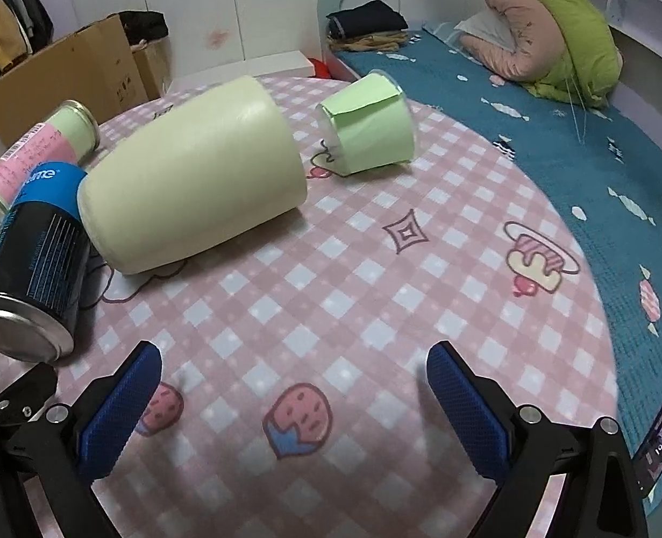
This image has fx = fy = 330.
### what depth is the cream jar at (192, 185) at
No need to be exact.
165 mm

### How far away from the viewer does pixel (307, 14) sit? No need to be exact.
1424 mm

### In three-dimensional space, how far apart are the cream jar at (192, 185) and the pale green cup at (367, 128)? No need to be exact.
128 mm

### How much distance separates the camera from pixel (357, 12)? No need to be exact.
1307 mm

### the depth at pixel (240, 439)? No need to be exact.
147 mm

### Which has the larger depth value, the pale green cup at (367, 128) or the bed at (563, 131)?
the bed

